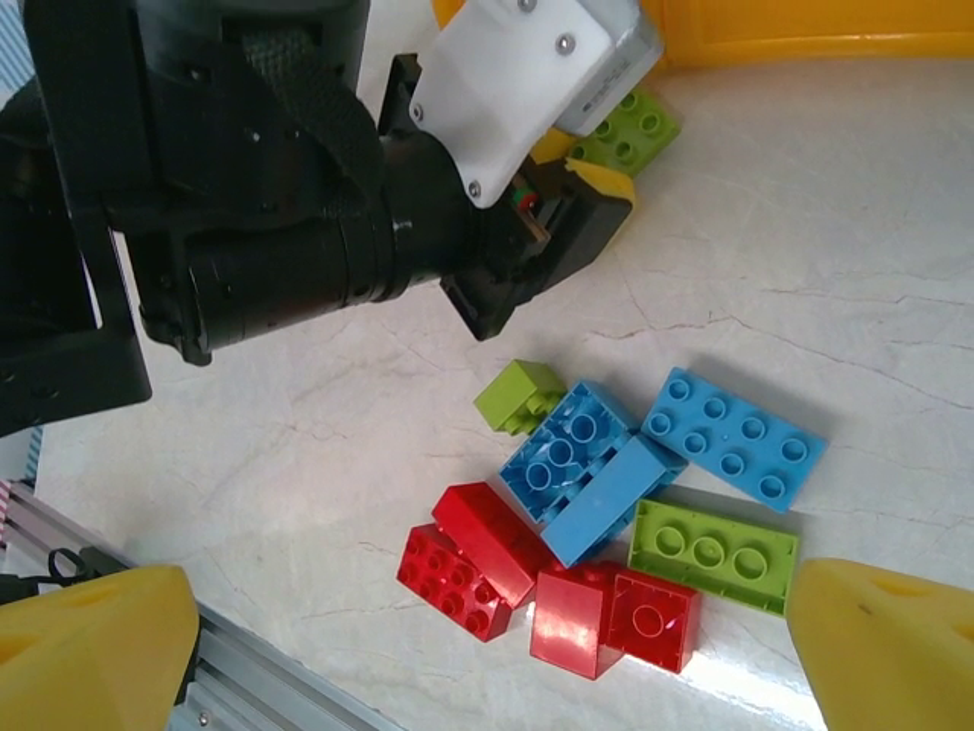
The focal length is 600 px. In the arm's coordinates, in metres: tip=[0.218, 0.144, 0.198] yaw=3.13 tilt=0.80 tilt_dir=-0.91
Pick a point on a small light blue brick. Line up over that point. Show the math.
Small light blue brick: at (644, 465)
Spot straight below the gripper: (731, 502)
Gap right in the picture ~ -0.027 m
Gap up in the picture ~ 0.017 m
Picture right, in the arm's axes = (cos(yaw), sin(yaw)) = (cos(3.13), sin(3.13)) = (-1.000, 0.012)
Picture up, in the arm's axes = (-sin(yaw), cos(yaw)) = (-0.012, -1.000)
Move = gap right * picture right + gap up * picture up = -0.027 * (-1.000, 0.012) + 0.017 * (-0.012, -1.000) = (0.027, -0.017) m
Target = tip + move = (0.218, 0.144) + (0.027, -0.017) = (0.245, 0.127) m
Length of the move = sqrt(0.027**2 + (-0.017)**2) = 0.032 m
Already lined up (within 0.02 m)? 0.032 >= 0.02, so no
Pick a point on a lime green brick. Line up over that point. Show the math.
Lime green brick: at (738, 562)
Spot straight below the gripper: (731, 502)
Gap right in the picture ~ 0.002 m
Gap up in the picture ~ -0.023 m
Picture right, in the arm's axes = (cos(yaw), sin(yaw)) = (cos(3.13), sin(3.13)) = (-1.000, 0.012)
Picture up, in the arm's axes = (-sin(yaw), cos(yaw)) = (-0.012, -1.000)
Move = gap right * picture right + gap up * picture up = 0.002 * (-1.000, 0.012) + (-0.023) * (-0.012, -1.000) = (-0.002, 0.023) m
Target = tip + move = (0.218, 0.144) + (-0.002, 0.023) = (0.216, 0.167) m
Length of the move = sqrt((-0.002)**2 + 0.023**2) = 0.023 m
Already lined up (within 0.02 m)? 0.023 >= 0.02, so no
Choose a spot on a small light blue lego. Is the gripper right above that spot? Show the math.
Small light blue lego: at (725, 434)
Spot straight below the gripper: (731, 502)
Gap right in the picture ~ 0.003 m
Gap up in the picture ~ 0.028 m
Picture right, in the arm's axes = (cos(yaw), sin(yaw)) = (cos(3.13), sin(3.13)) = (-1.000, 0.012)
Picture up, in the arm's axes = (-sin(yaw), cos(yaw)) = (-0.012, -1.000)
Move = gap right * picture right + gap up * picture up = 0.003 * (-1.000, 0.012) + 0.028 * (-0.012, -1.000) = (-0.003, -0.028) m
Target = tip + move = (0.218, 0.144) + (-0.003, -0.028) = (0.215, 0.116) m
Length of the move = sqrt((-0.003)**2 + (-0.028)**2) = 0.028 m
Lined up (within 0.02 m)? 0.028 >= 0.02, so no
